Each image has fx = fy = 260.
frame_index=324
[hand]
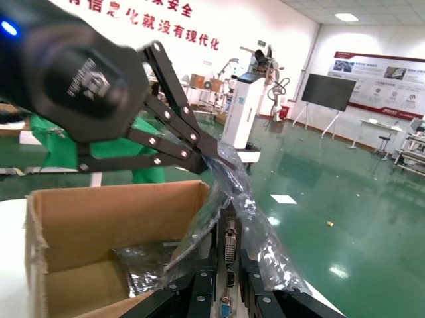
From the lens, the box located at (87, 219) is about 45 cm away.
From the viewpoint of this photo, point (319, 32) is 731 cm away.
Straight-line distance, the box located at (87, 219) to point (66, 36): 37 cm.
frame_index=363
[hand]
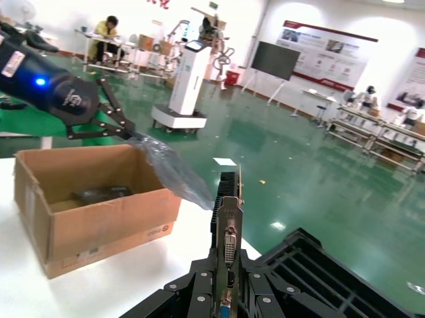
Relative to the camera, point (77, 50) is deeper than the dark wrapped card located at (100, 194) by 438 cm.
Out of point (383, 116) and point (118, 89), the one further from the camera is point (383, 116).
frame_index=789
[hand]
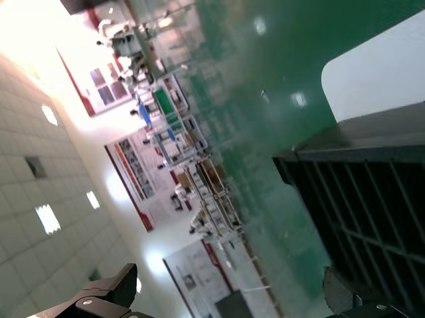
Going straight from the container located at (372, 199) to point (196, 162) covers 597 cm.
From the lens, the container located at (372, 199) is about 35 cm away.
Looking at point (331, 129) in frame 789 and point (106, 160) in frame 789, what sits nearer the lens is point (331, 129) in frame 789.
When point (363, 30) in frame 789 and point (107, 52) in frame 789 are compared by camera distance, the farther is point (107, 52) in frame 789.
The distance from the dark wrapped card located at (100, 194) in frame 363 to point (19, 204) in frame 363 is 20 cm.
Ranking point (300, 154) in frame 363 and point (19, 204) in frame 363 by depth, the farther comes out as point (300, 154) in frame 363.
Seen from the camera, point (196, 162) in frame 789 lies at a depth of 629 cm.
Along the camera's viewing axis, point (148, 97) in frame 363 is 465 cm out.
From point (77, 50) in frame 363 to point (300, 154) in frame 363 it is 470 cm.
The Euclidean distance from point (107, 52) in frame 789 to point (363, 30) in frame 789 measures 746 cm.
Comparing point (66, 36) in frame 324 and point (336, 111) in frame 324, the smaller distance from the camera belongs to point (66, 36) in frame 324.
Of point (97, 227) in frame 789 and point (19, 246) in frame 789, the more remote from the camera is point (97, 227) in frame 789.
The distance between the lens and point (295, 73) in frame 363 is 724 cm.
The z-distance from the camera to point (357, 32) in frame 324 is 661 cm.
